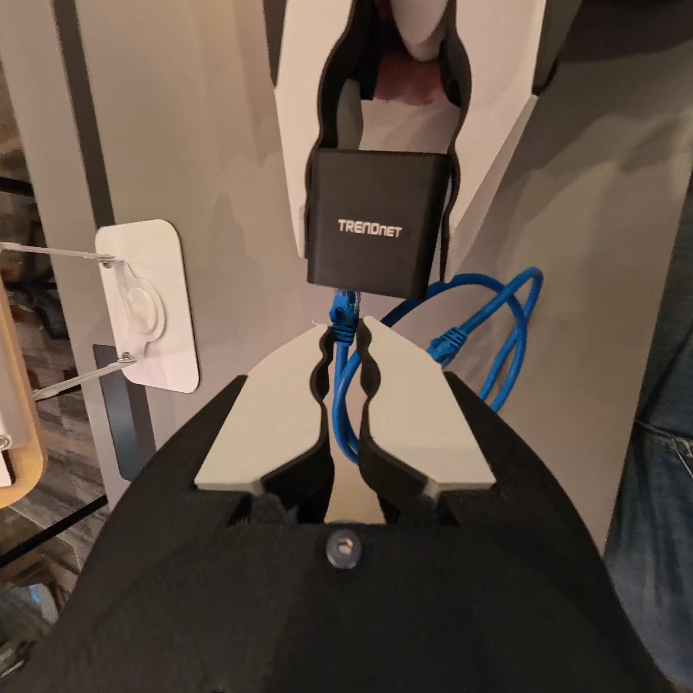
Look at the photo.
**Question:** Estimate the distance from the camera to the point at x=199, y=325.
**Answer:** 37.6 centimetres

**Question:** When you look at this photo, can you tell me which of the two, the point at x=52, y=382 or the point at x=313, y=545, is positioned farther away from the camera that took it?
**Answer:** the point at x=52, y=382

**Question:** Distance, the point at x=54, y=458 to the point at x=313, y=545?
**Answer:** 326.5 centimetres

